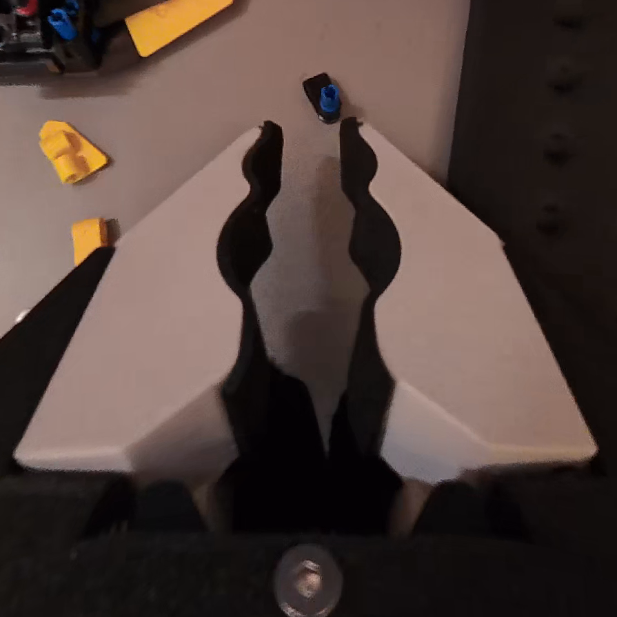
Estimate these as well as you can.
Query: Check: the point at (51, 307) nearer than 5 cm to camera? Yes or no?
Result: no
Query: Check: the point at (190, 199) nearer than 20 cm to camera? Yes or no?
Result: yes
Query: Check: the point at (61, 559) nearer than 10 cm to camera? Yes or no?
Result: yes
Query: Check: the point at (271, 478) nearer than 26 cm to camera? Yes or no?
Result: yes
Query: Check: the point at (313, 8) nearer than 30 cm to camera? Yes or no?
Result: yes
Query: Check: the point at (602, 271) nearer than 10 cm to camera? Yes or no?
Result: no
